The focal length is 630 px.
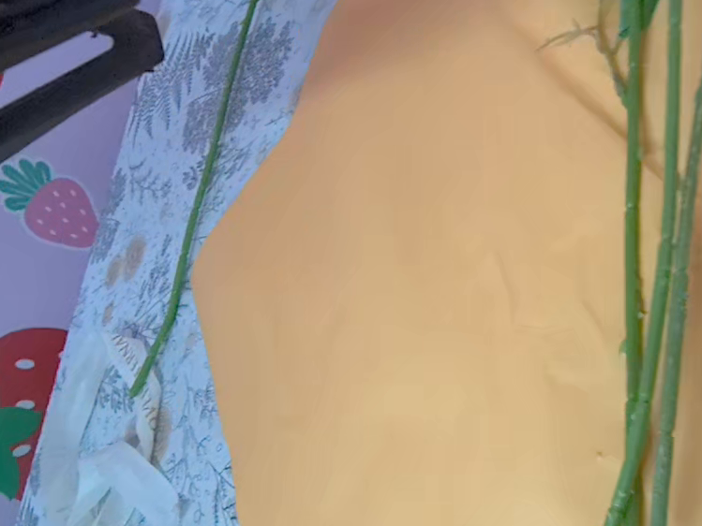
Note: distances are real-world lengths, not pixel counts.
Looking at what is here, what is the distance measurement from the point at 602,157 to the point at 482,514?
14.2 cm

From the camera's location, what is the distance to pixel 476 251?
0.936ft

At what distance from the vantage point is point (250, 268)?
17.74 inches

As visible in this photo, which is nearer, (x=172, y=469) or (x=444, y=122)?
(x=444, y=122)

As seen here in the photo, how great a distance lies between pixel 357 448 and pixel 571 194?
153mm

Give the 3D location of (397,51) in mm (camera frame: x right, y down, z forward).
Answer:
(31, -110, 384)

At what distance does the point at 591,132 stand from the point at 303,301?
197mm

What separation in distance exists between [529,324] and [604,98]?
0.092 meters

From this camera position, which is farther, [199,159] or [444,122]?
[199,159]

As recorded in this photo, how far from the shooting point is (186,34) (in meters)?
0.681

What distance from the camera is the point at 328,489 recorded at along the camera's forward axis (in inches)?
12.56

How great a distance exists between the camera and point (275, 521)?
347mm

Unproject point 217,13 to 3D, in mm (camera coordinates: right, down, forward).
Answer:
(-101, -195, 631)

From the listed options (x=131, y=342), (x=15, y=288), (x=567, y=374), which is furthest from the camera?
(x=15, y=288)

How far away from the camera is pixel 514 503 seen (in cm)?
22.6

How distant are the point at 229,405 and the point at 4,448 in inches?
16.20

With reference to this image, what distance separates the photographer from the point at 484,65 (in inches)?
12.61

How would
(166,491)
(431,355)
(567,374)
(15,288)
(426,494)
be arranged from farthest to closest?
1. (15,288)
2. (166,491)
3. (431,355)
4. (426,494)
5. (567,374)

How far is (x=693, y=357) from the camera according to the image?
18.7 cm

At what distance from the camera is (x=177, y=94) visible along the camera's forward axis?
0.651 metres

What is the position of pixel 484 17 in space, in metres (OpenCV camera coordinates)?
(0.069, -0.115, 0.331)

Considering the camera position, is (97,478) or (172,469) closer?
(172,469)

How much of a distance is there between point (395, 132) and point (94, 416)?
0.370 m
